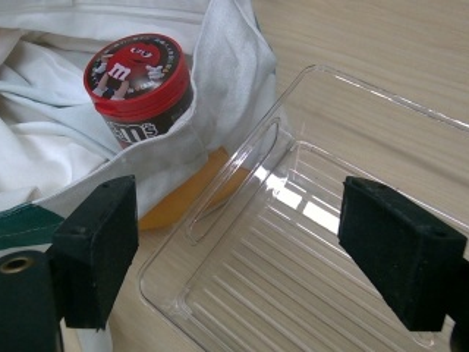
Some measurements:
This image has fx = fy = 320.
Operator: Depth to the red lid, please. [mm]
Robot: 185 millimetres
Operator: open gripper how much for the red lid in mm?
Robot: 58 millimetres
